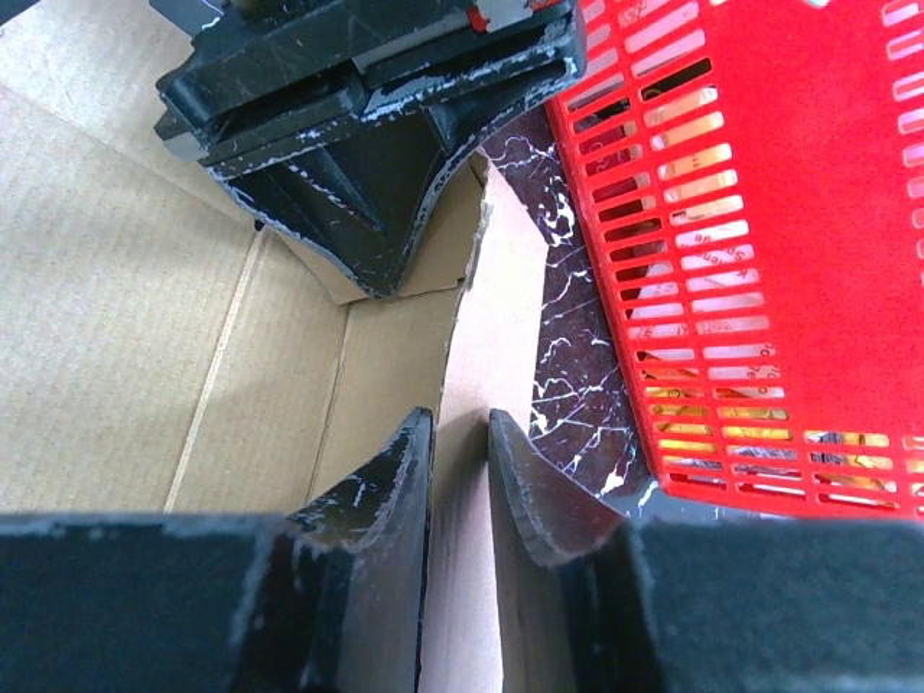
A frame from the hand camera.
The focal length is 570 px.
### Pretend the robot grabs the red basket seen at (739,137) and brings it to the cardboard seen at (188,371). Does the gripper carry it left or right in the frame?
left

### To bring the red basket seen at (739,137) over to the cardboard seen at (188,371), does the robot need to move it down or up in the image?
down

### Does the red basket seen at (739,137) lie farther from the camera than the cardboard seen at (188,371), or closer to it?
farther

